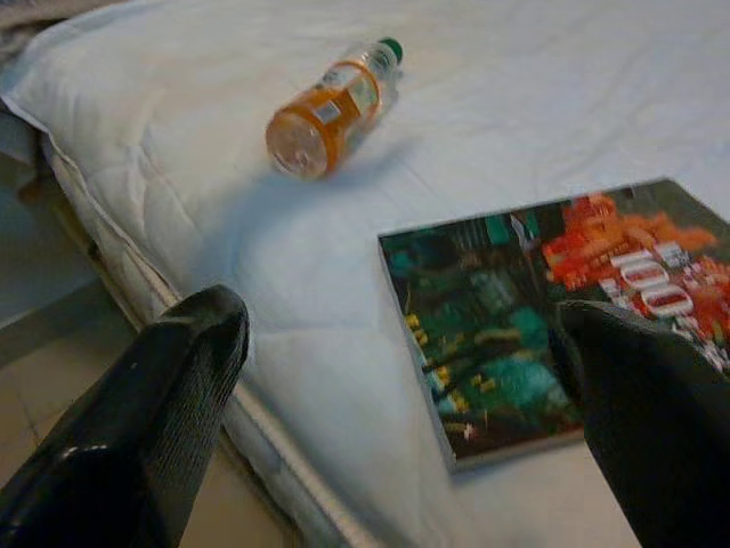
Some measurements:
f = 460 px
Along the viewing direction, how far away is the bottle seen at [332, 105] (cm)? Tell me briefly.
Depth: 33.9 cm.
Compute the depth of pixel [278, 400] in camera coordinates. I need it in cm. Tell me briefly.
Roughly 27.7 cm from the viewpoint.
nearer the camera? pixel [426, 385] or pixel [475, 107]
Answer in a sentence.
I'd say pixel [426, 385].
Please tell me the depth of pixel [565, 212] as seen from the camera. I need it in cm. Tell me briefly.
Looks like 29.2 cm.
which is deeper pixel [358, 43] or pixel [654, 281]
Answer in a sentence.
That's pixel [358, 43].
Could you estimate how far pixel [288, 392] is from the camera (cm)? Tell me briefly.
Roughly 27.1 cm from the viewpoint.
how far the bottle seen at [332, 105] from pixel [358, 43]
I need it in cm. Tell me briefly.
approx 20.2 cm
